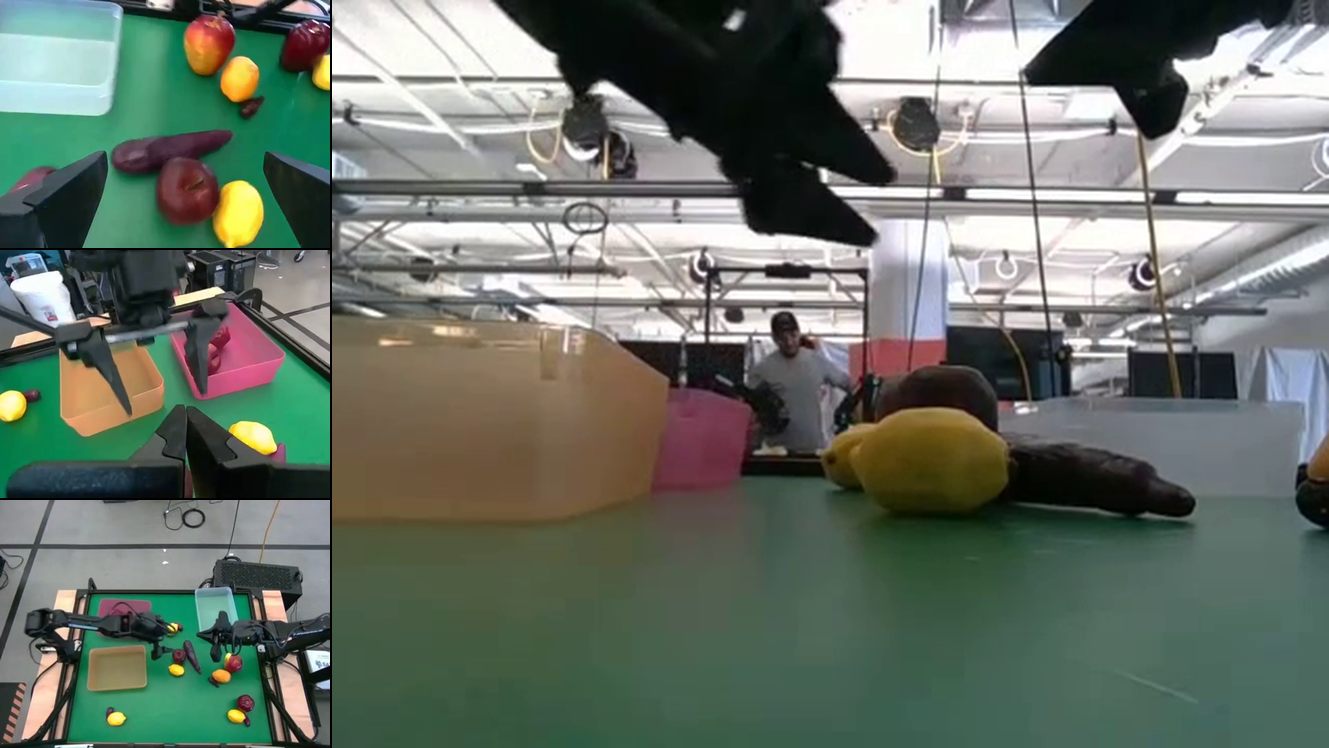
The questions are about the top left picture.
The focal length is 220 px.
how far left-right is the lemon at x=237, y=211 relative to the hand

6.1 cm to the right

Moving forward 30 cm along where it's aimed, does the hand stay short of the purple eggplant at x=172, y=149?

No

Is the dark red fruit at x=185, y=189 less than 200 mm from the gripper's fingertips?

Yes

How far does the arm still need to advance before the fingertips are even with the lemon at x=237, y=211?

8.6 cm

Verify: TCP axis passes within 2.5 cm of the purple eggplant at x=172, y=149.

No

